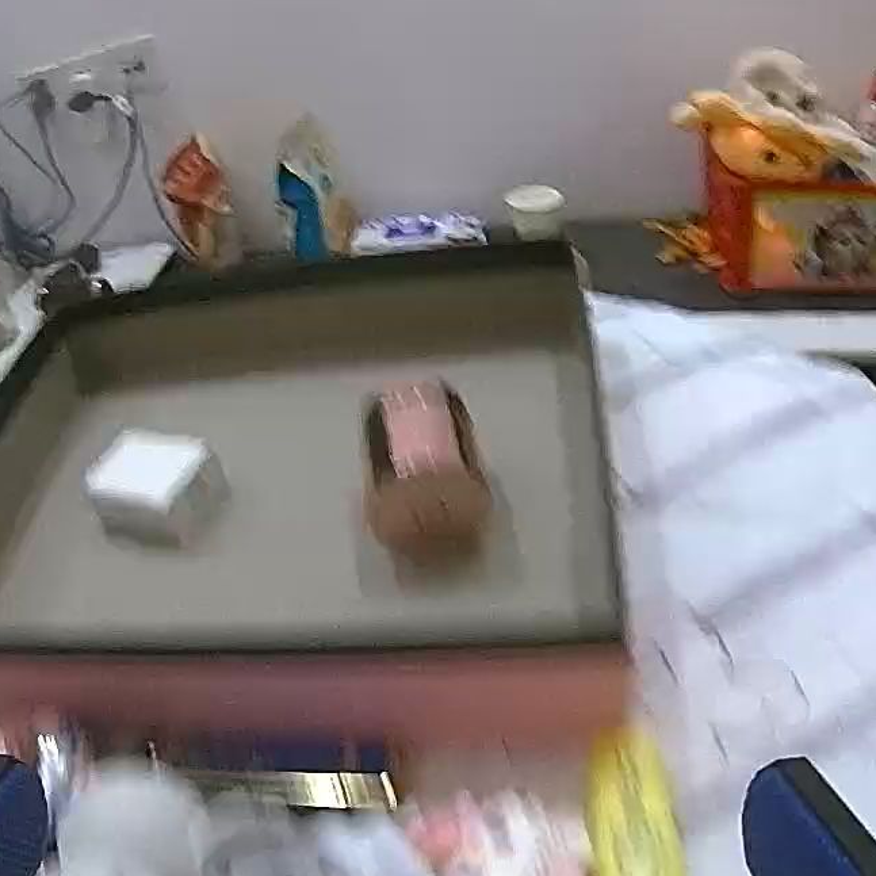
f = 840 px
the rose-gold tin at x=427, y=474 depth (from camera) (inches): 12
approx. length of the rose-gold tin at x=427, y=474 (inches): 3
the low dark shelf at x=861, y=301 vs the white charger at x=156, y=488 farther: low dark shelf
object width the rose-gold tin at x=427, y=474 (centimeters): 4
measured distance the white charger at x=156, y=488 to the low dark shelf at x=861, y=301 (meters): 0.96
